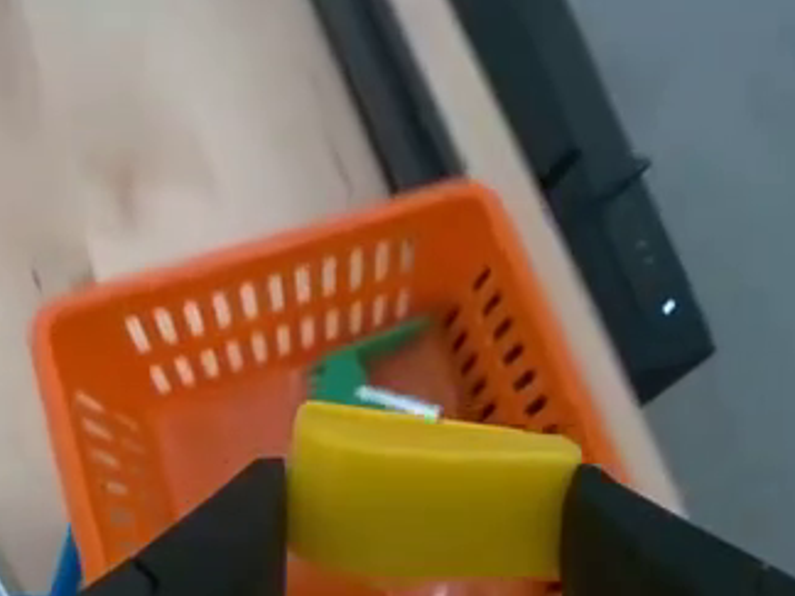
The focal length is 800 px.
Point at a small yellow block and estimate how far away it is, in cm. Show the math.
Position in the image: (425, 499)
Opposite edges: (288, 482), (560, 519)
Size in pixels = √((560 − 288)² + (519 − 482)²) = 275 px
True size ≈ 3.4 cm
Depth = focal length × true size / size in pixels = 800 × 3.4 / 275 = 9.9 cm
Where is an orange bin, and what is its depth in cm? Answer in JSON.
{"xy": [180, 351], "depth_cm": 20.7}
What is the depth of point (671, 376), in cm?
61.8
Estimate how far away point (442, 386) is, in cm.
23.0
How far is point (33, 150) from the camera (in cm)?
25.4
